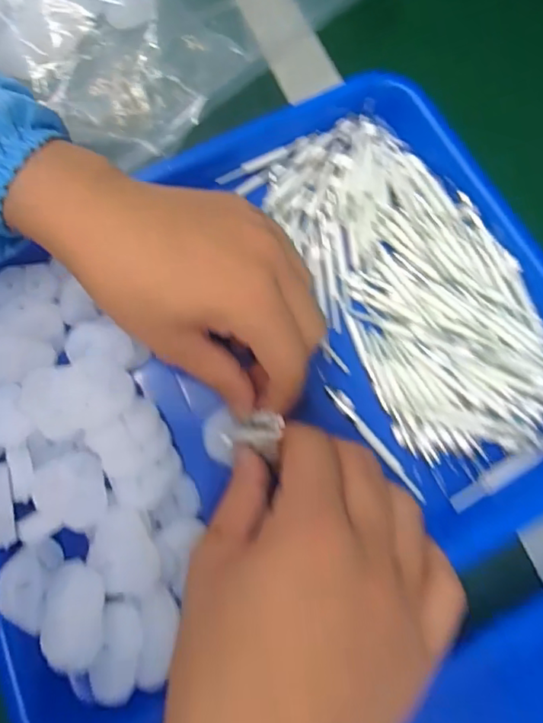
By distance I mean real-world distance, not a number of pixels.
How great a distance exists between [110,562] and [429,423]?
172 mm

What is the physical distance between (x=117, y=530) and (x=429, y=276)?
0.208 metres

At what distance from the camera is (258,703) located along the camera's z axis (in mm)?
240

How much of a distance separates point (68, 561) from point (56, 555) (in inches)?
0.41

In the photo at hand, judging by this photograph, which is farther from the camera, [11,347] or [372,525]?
[11,347]

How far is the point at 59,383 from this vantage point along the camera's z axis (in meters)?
0.294

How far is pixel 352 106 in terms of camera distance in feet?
1.080

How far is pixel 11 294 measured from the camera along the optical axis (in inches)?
12.09

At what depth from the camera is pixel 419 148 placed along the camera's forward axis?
1.109 feet

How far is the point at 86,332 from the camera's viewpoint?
307mm

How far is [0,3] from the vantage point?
30.2 centimetres

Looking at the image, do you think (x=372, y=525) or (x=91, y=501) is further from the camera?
(x=91, y=501)

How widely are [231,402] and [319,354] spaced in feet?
0.195

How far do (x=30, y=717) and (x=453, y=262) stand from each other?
0.295 m

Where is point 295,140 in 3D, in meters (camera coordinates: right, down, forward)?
(0.016, -0.141, 0.332)

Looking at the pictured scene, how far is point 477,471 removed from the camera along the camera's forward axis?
1.071ft

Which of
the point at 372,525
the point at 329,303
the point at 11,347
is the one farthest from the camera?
the point at 329,303

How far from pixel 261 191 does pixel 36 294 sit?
5.75 inches

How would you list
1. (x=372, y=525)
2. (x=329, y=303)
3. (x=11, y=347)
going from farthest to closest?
(x=329, y=303)
(x=11, y=347)
(x=372, y=525)

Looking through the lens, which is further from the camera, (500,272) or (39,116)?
(500,272)

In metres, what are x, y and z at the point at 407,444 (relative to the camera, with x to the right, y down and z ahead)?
(0.068, 0.034, 0.325)

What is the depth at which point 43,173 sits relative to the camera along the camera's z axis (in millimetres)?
240

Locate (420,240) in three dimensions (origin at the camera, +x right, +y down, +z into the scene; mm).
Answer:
(85, -74, 326)
